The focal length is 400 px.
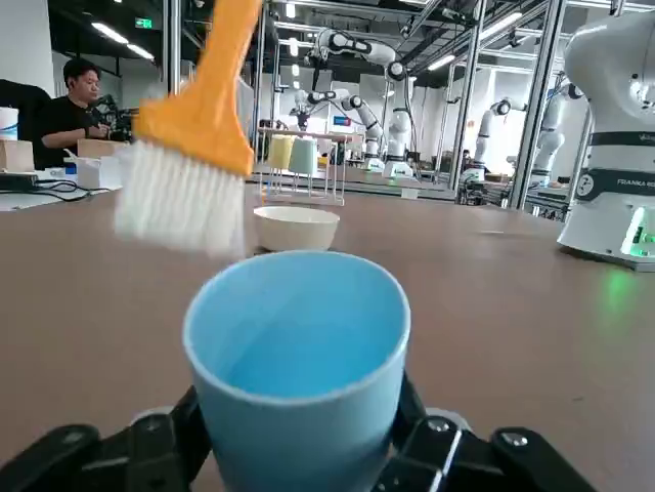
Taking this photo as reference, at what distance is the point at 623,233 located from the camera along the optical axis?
637 millimetres

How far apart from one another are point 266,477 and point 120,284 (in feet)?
1.02

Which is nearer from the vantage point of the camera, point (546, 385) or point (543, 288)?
point (546, 385)

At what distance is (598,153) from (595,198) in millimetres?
77

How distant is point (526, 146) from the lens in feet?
4.44

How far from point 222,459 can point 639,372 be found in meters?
0.31

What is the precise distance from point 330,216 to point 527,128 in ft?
3.59

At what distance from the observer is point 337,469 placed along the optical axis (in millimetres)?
98

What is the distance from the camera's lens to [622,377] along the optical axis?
27.5 centimetres

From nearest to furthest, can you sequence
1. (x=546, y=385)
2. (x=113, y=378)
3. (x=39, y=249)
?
1. (x=113, y=378)
2. (x=546, y=385)
3. (x=39, y=249)

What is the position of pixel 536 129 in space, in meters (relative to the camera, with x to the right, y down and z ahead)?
(0.706, -0.415, 1.341)

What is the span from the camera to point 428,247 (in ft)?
2.07

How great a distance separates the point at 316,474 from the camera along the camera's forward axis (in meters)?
0.10

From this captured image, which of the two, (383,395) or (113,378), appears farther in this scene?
(113,378)

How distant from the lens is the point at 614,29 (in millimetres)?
616

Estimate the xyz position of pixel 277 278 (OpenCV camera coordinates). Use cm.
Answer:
(-1.7, 0.9, 13.5)

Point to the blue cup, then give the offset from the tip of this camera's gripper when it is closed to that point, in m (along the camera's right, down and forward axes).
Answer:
(299, 364), offset (-0.003, -0.008, -0.006)

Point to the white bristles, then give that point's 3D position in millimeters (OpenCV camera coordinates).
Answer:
(180, 200), at (-68, -24, 182)

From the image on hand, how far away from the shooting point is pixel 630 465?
19.1cm
